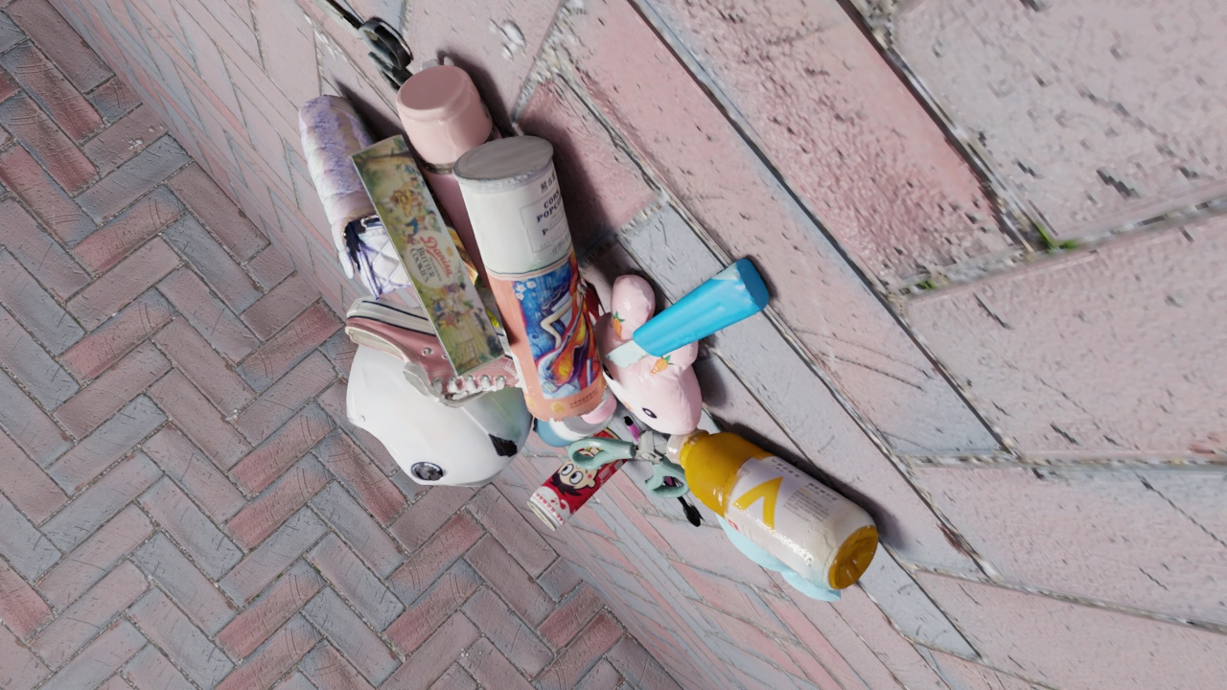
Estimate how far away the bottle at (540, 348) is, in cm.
85.6
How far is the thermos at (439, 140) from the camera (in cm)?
69.9
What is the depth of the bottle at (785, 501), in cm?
70.1
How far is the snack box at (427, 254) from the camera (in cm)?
72.5
